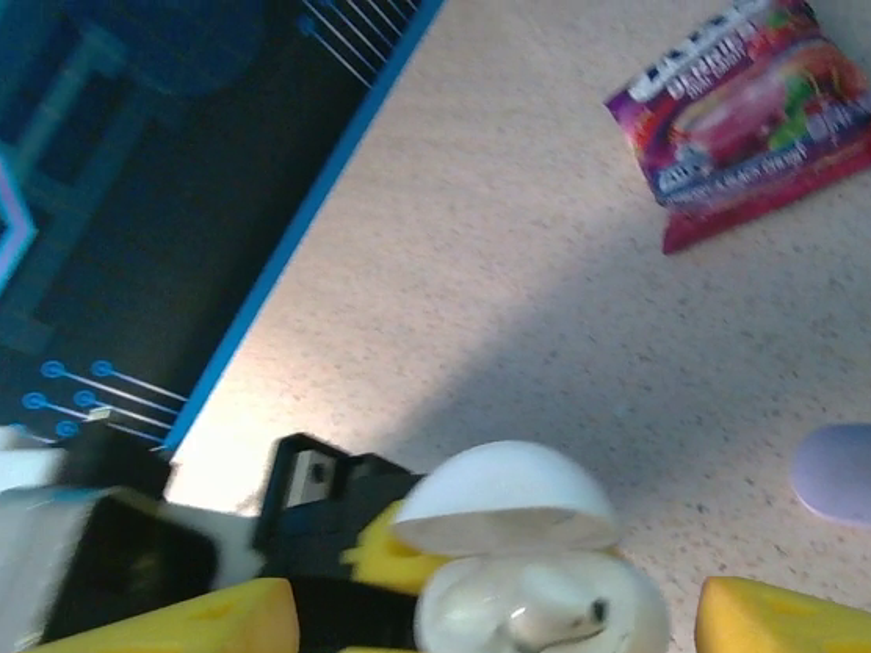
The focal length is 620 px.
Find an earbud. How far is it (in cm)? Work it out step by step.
Location: (555, 609)
Edges: (513, 599), (590, 638)
Size in the image = √((590 − 513)² + (638 − 599)²) = 86 px
Physical size ≈ 1.5 cm
Depth = focal length × physical size / size in the image = 620 × 1.5 / 86 = 10.8 cm
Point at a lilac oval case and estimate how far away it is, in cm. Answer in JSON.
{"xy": [862, 476], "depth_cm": 23.7}
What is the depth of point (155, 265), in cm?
64.7
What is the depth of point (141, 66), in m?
0.581
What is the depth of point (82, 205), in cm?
58.8
